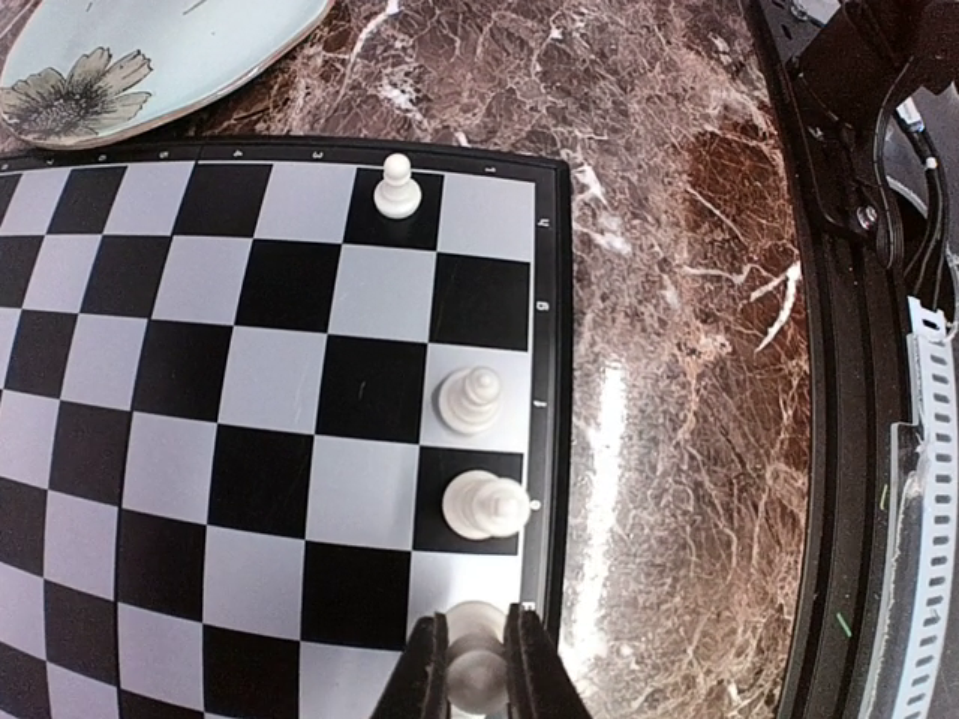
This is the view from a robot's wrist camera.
### Jaw opening for the small white pawn seen at (x=397, y=195)? Reply in plain English.
The small white pawn seen at (x=397, y=195) is roughly 14 millimeters across.

### Work out how far the small white pawn seen at (x=397, y=195) is from the camera's viewpoint. Reply in plain English.
The camera's distance to the small white pawn seen at (x=397, y=195) comes out to 162 millimeters.

### Can you tell how far the pale green flowered plate is from the camera? Reply in plain English.
The camera sees the pale green flowered plate at a depth of 186 millimeters.

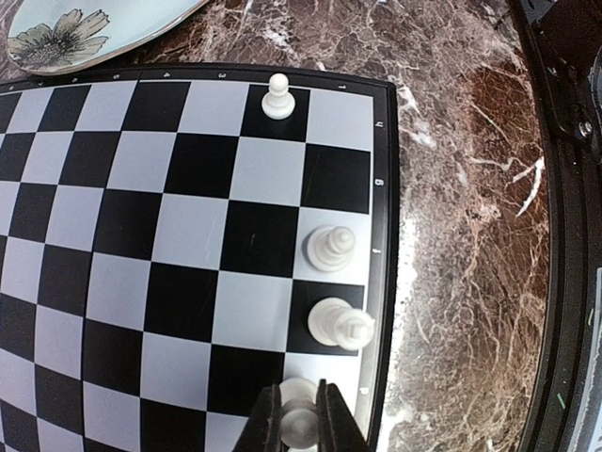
### Work out how far the small white pawn seen at (x=278, y=101) is from the camera's viewpoint. Reply in plain English.
The camera's distance to the small white pawn seen at (x=278, y=101) comes out to 142 millimeters.

### Can you tell how far the board is from the camera? Reply in plain English.
The camera sees the board at a depth of 139 millimeters.

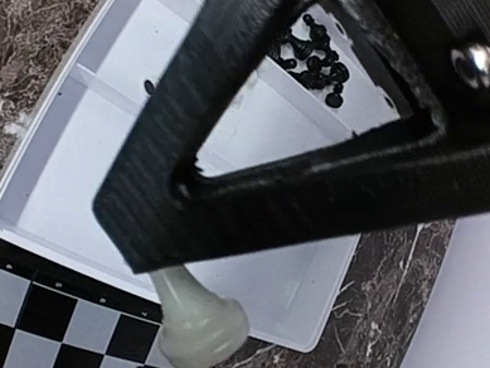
### Work out how far the small white pawn seen at (x=205, y=327) is from the camera's viewpoint. Reply in plain English.
The camera's distance to the small white pawn seen at (x=205, y=327) comes out to 77 millimeters.

### Can you tell how far the white tray is from the camera? Reply in plain English.
The camera sees the white tray at a depth of 247 millimeters.

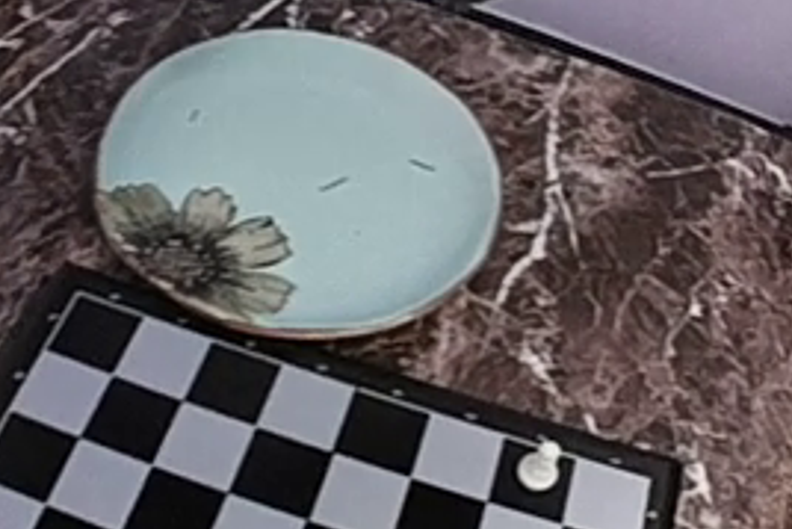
### Work out how far the pale green flowered plate is from the camera's viewpoint. Reply in plain English.
The camera's distance to the pale green flowered plate comes out to 492 millimeters.

